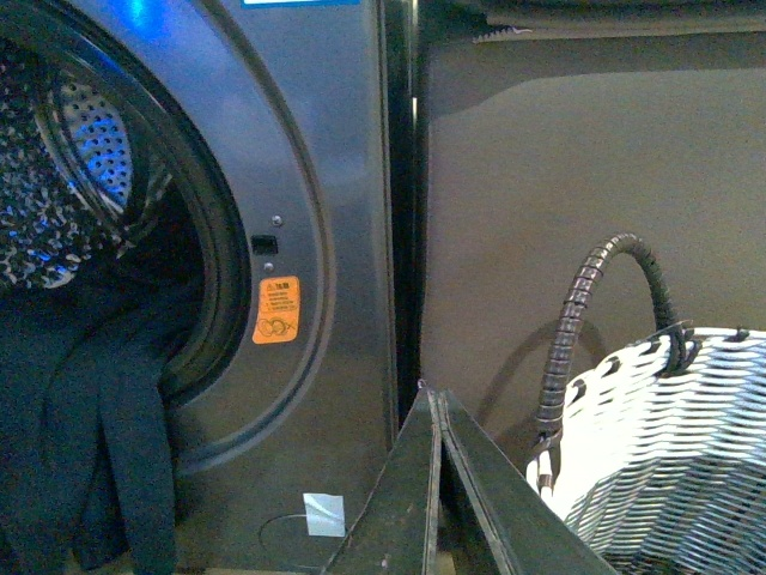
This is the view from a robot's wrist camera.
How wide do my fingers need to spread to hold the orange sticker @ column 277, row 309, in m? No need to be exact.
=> Probably around 0.03 meters.
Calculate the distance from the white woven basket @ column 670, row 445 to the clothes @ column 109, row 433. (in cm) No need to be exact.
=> About 48 centimeters.
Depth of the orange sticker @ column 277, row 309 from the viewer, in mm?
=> The camera is 373 millimeters from the orange sticker @ column 277, row 309.
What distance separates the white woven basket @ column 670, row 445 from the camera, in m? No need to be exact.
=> It's about 0.36 meters away.
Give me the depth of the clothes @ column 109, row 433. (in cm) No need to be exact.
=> Looks like 43 centimeters.
